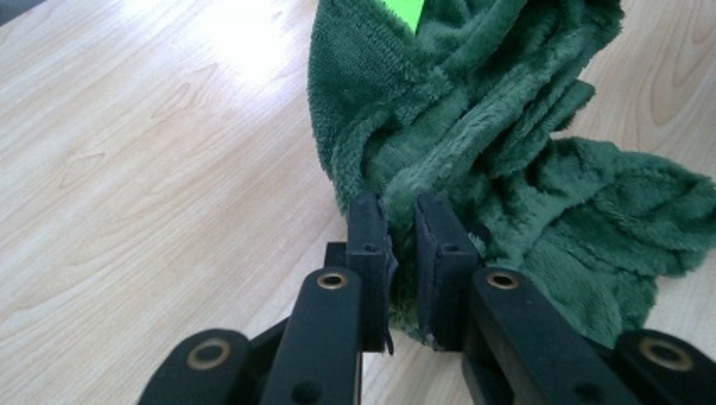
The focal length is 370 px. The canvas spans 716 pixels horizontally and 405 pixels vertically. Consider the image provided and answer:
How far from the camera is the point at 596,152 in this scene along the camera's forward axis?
177 mm

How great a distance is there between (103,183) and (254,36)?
152 mm

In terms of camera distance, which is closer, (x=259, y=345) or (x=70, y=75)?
(x=259, y=345)

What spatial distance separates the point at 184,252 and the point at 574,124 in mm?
245

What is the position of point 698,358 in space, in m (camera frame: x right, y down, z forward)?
(0.050, 0.023, 0.054)

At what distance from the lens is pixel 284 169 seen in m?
0.22

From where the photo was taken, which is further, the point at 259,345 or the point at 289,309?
the point at 289,309

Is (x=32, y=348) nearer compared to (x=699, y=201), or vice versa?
(x=699, y=201)

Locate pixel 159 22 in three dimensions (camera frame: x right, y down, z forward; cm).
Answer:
(-16.2, -14.7, 29.7)

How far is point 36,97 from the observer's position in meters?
0.26

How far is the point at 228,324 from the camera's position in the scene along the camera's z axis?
0.592 ft

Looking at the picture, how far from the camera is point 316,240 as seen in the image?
0.654ft

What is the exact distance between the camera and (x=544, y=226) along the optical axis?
0.548 feet

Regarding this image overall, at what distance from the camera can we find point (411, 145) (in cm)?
10.9

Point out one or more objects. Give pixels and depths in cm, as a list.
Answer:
- desk (235,43): 28.1 cm

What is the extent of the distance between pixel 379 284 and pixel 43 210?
238 mm

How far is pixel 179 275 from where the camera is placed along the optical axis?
193 mm

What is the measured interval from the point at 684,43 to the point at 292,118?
279mm
